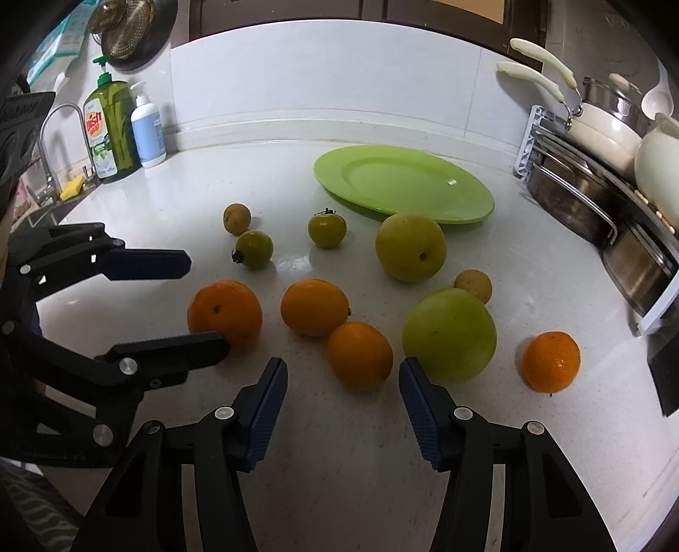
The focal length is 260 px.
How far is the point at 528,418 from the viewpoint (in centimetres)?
11.6

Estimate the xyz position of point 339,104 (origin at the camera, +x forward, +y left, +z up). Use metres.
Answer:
(0.386, 0.008, 0.339)

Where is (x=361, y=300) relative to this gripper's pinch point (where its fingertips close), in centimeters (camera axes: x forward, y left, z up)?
(4.5, -1.1, 3.0)

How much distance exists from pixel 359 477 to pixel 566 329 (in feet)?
0.67

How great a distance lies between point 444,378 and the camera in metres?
0.11

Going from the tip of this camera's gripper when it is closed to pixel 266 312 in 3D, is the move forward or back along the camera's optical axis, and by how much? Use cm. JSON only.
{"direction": "forward", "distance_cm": 3.4}

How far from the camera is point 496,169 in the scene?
0.43 metres

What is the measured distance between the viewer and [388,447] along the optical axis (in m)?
0.11

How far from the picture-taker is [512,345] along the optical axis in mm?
153

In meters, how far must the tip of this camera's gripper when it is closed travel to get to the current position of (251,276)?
0.10

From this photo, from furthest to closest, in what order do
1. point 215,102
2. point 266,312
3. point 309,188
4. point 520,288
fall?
1. point 215,102
2. point 309,188
3. point 520,288
4. point 266,312

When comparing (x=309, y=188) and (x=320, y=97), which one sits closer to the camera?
(x=309, y=188)

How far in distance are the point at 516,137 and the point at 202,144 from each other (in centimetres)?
65.0

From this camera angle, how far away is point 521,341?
15.6 cm

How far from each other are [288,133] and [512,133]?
17.71 inches

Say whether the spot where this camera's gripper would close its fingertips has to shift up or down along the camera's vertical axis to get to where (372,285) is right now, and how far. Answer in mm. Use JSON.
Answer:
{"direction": "up", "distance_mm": 41}

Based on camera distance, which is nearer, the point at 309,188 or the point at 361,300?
the point at 361,300

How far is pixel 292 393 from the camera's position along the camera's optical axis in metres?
0.13

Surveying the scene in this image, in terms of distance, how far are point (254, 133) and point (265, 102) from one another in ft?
0.22

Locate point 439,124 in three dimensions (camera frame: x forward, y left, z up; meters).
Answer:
(0.396, -0.182, 0.317)

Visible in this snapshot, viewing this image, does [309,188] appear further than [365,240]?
Yes

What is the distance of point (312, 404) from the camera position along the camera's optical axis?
0.411 feet

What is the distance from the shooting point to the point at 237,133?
412mm

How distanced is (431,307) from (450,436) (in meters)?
0.07

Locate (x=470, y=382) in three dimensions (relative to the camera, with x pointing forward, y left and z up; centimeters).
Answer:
(13.5, -7.5, -5.4)

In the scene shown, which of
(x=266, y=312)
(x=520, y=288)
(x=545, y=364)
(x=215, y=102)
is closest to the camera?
(x=545, y=364)

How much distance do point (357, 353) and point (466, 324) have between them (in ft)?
0.17
